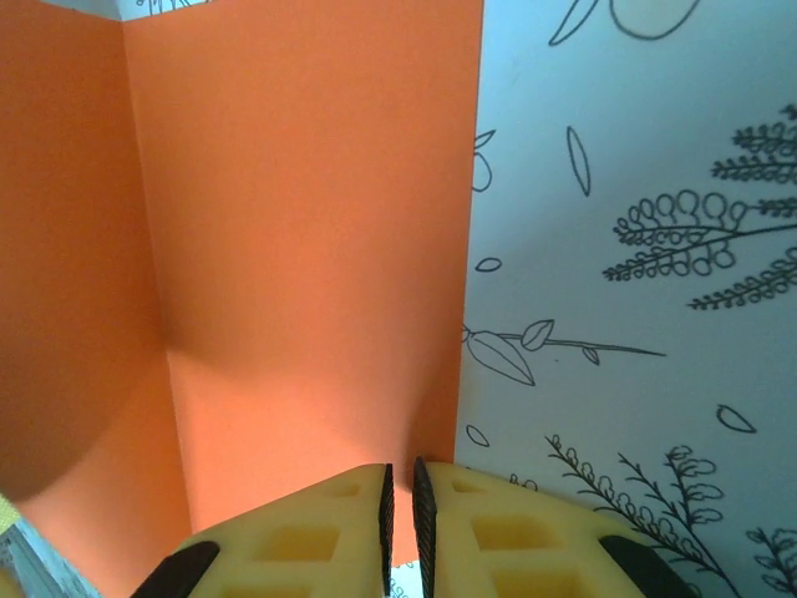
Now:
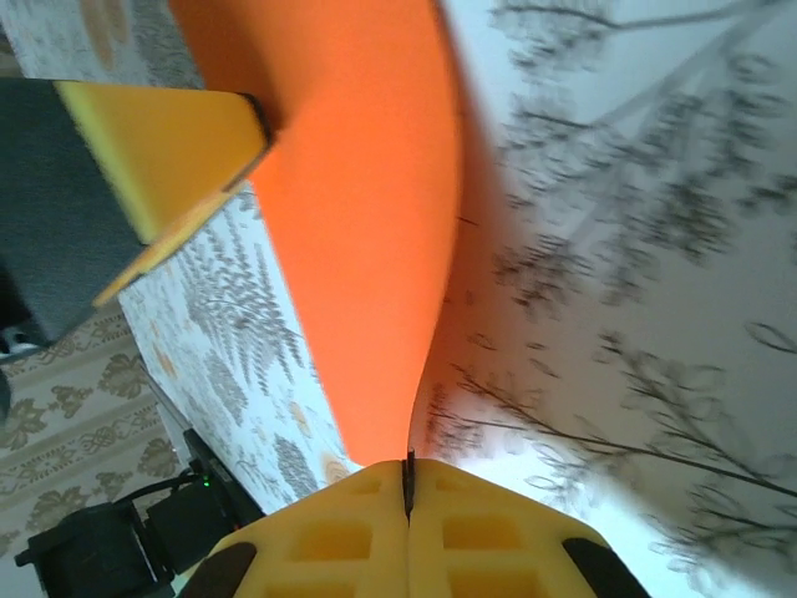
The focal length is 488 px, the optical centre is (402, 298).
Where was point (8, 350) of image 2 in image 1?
moved
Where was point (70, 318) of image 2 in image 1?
out of view
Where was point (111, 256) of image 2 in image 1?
out of view
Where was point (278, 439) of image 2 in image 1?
out of view
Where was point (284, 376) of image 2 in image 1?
out of view
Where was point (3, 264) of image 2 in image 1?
out of view
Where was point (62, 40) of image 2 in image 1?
out of view
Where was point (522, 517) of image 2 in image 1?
on the gripper
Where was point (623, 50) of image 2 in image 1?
out of view
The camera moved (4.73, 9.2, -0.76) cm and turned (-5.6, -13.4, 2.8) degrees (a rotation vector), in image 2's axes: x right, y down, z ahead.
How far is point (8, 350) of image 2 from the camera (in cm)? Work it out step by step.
In image 1: it moved, so can't triangulate
Estimated depth ≈ 11.8 cm
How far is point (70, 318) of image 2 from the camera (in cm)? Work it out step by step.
In image 1: out of view, so can't triangulate
Estimated depth ≈ 11.1 cm
